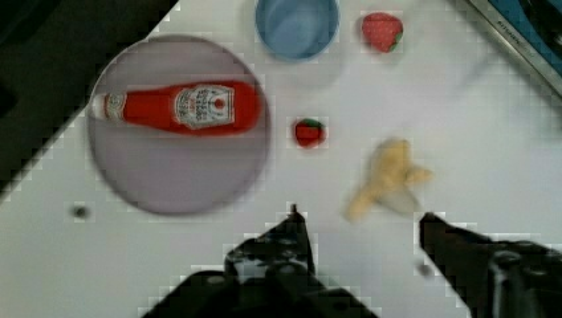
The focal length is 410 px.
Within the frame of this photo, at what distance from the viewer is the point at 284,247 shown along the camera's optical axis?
0.128 m

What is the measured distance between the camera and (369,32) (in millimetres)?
590

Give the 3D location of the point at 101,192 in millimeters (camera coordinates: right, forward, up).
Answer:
(-269, 593, -55)

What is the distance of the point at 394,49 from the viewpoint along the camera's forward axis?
0.602m

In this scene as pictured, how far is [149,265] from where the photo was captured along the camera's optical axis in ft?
1.951

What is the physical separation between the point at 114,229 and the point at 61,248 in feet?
0.265

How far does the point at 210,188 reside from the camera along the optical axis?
58.7cm

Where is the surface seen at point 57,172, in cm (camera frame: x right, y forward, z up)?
(-33.0, 59.0, -2.7)

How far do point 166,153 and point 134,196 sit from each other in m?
0.077

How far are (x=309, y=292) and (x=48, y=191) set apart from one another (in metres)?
0.609

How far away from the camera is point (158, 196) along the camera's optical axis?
23.19 inches

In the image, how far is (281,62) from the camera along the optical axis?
1.969 ft

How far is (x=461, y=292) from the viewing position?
0.141 meters

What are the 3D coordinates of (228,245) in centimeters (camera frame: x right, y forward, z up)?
(-8.5, 59.4, -13.3)

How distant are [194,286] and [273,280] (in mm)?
20

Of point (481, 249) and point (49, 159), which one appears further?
point (49, 159)

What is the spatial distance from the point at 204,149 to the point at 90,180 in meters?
0.170

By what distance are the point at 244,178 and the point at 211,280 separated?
1.602 ft

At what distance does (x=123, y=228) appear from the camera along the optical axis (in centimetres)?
59.5
